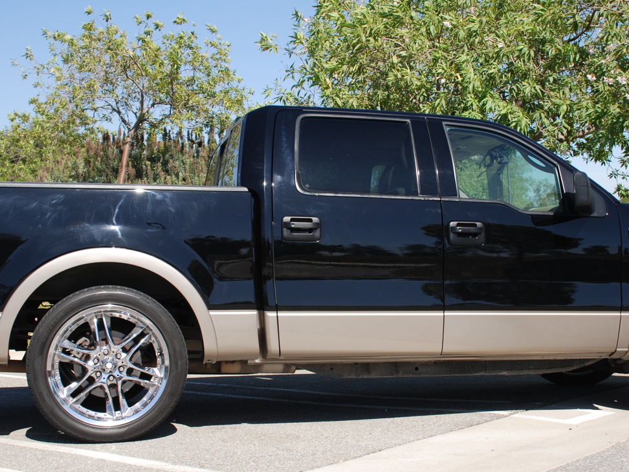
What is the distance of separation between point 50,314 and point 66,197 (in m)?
0.69

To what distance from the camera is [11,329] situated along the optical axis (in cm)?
456

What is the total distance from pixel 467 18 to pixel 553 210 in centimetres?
715

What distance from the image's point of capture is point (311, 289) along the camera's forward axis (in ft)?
15.8

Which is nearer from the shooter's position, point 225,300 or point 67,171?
point 225,300

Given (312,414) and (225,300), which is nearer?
(225,300)

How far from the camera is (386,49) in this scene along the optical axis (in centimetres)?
1154

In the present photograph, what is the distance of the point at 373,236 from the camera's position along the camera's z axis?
4883mm

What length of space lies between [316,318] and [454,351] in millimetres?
937

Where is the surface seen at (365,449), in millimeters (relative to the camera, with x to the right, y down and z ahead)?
(295, 1242, 4526)

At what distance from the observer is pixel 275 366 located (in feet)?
16.2

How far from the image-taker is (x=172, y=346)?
4.67 meters

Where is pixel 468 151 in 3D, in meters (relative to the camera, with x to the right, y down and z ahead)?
(1.05, -0.57, 5.34)

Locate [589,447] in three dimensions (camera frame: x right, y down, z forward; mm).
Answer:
(1596, 1229, 4496)

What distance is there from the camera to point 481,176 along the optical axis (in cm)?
532

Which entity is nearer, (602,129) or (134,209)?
(134,209)

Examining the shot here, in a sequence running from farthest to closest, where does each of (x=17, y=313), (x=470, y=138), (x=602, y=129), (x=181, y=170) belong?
(x=181, y=170)
(x=602, y=129)
(x=470, y=138)
(x=17, y=313)

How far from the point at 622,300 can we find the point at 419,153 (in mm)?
1698

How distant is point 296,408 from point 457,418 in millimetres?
1223

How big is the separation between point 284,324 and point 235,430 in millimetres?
848

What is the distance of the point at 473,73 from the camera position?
10.8 meters

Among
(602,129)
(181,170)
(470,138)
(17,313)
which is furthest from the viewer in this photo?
(181,170)

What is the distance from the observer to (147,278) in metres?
5.06
